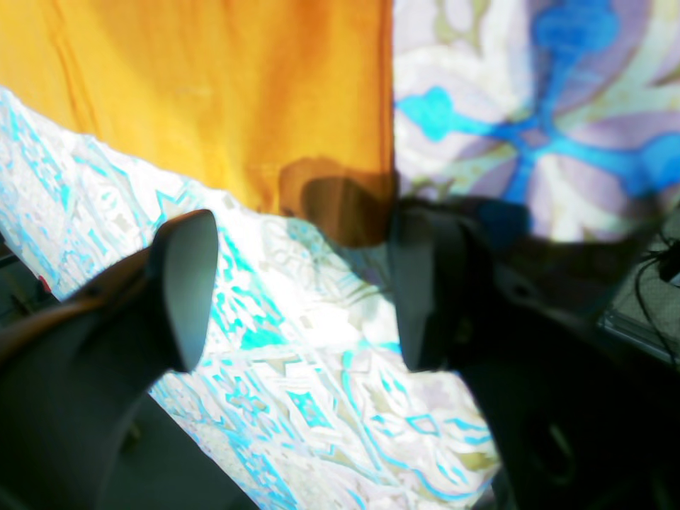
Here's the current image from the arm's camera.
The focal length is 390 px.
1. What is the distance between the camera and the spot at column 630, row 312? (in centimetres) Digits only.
79.8
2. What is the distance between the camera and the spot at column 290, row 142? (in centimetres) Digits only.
12.4
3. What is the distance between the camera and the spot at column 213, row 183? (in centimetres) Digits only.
16.3
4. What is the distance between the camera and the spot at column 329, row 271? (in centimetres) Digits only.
14.9
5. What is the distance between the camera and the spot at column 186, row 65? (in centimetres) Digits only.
13.6
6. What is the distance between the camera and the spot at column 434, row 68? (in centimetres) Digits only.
8.8
